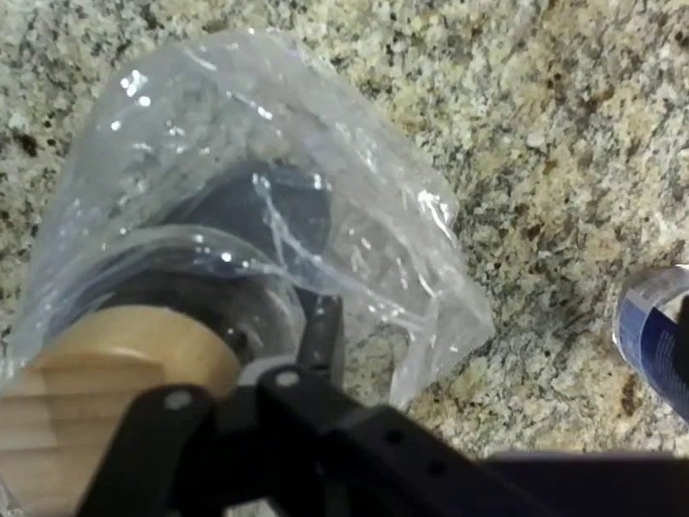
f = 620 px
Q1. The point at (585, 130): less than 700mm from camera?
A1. yes

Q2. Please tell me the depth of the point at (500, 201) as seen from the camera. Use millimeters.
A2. Somewhere near 342mm.

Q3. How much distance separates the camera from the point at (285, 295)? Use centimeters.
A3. Around 18.4cm.

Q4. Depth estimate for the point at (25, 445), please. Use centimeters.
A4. 13.1cm from the camera.

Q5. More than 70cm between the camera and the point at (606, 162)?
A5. no

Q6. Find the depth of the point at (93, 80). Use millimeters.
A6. Estimated at 328mm.

